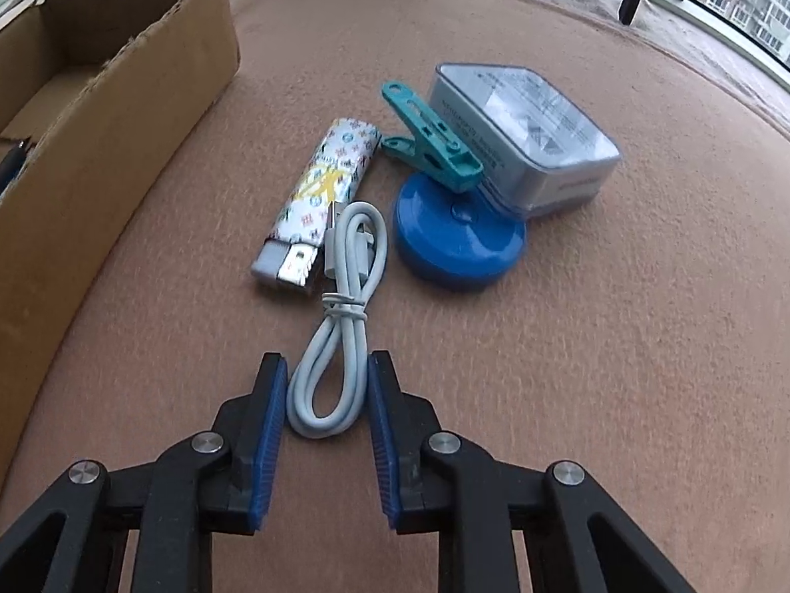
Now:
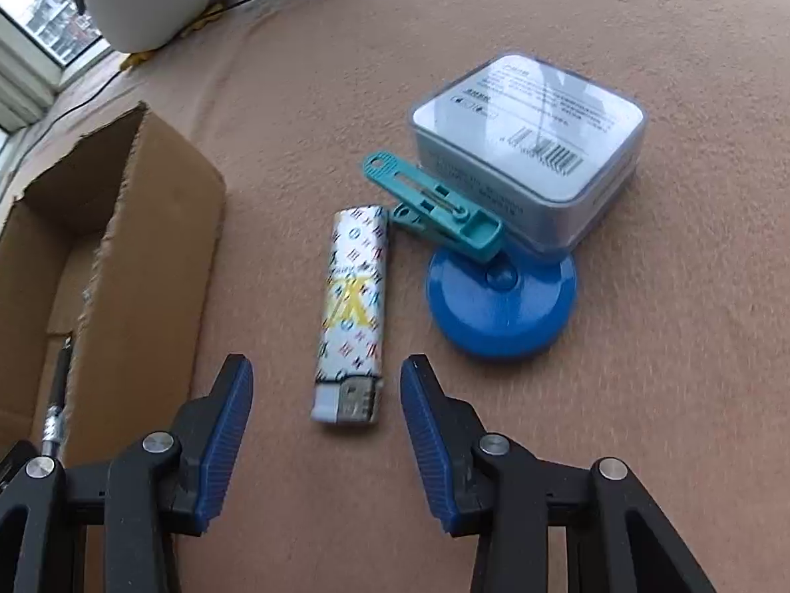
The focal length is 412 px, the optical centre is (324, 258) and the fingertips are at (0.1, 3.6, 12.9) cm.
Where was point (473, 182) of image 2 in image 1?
[470, 132]
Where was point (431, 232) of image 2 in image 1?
[418, 156]
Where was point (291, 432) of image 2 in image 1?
[219, 284]
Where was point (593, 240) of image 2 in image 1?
[543, 228]
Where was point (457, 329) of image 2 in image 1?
[412, 235]
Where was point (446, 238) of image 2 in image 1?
[430, 163]
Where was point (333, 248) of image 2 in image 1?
[323, 142]
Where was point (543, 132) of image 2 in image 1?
[539, 122]
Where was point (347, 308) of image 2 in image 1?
[320, 188]
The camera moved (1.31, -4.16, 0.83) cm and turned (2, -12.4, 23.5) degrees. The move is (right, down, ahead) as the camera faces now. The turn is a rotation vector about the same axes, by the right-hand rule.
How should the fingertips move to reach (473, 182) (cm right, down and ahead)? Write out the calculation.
Same point in image 1: (470, 132)
Lens distortion: too large to triangulate
Depth ≈ 12.1 cm
Right of the camera ≈ 4.7 cm
Down from the camera ≈ -2.3 cm
From the fingertips = (right, down, depth) - fingertips = (4.7, -2.3, 12.1) - (0.1, 3.6, 12.9) = (4.6, -5.9, -0.8) cm
If I closed now, would that point be between the fingertips? no
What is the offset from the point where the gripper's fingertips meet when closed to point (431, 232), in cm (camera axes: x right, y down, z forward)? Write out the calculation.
Same point in image 1: (418, 156)
Lens distortion: small
Corrected for the turn = (418, 156) rotated by (-2, 12.4, -23.5) degrees = (464, 116)
Parallax in y = 116 - 232 = -116 px
Pixels from centre = 116 - 258 = -142 px
Depth = (focal length * move down - pixels from centre * move ahead) / parallax = (412 * (-4.16) - (-142) * 0.83) / (-116) = (-1713.92 - (-117.86)) / (-116) = -1596.06 / (-116) = 13.8 cm
Right of the camera = (x - centre x) * depth / focal length = (431 - 324) * 13.8 / 412 = 3.6 cm
Down from the camera = (y - centre y) * depth / focal length = (232 - 258) * 13.8 / 412 = -0.9 cm
From the fingertips = (right, down, depth) - fingertips = (3.6, -0.9, 13.8) - (0.1, 3.6, 12.9) = (3.5, -4.5, 0.9) cm
If I closed now, would that point be between the fingertips? no
